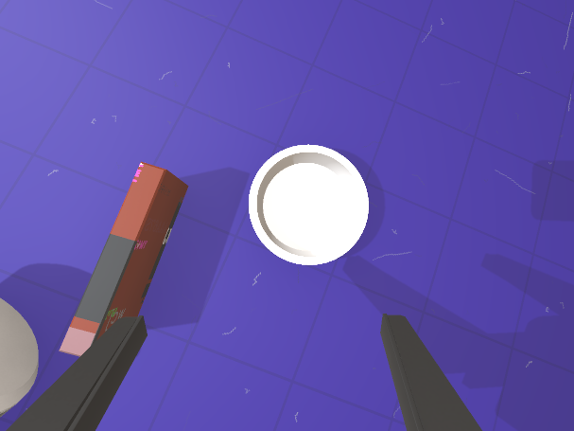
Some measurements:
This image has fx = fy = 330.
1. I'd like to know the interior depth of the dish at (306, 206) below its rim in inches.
About 0.5 in
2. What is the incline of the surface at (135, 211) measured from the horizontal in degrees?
About 0°
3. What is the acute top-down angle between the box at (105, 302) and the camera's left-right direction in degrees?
About 73°
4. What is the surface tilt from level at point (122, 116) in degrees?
About 0°
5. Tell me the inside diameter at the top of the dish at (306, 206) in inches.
About 2.3 in
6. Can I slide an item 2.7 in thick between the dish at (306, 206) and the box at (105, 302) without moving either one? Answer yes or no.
No
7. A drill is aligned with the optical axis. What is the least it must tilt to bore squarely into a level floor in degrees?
About 6°
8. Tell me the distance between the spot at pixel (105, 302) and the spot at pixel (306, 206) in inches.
About 4.2 in
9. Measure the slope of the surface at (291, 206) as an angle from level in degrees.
About 0°
